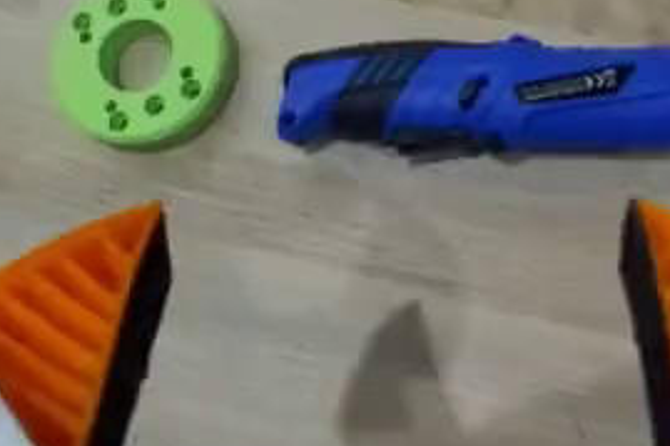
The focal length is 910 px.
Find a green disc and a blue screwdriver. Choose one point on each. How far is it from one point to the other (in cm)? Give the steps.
Green disc: pixel (150, 115), depth ~ 43.6 cm
Blue screwdriver: pixel (434, 98), depth ~ 40.0 cm
Offset in the image plane ~ 13.3 cm
Depth offset = 43.6 - 40.0 = 3.6 cm
Straight-line distance = sqrt(offset in the image plane**2 + depth offset**2) = sqrt(13.3**2 + 3.6**2) = 13.8 cm
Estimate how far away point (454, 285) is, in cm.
41.8
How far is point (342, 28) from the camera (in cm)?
45.5
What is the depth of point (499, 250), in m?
0.42
